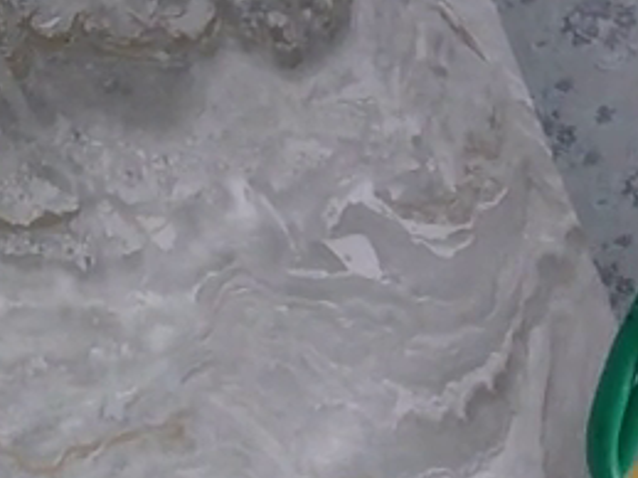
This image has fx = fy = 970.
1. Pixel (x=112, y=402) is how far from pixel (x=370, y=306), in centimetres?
14.8
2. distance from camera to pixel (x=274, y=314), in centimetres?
37.7
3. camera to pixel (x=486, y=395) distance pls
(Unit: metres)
0.478
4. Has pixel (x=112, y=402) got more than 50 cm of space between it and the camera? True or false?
false
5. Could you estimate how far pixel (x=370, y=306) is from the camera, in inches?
16.7
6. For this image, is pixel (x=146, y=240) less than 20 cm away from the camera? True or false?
false
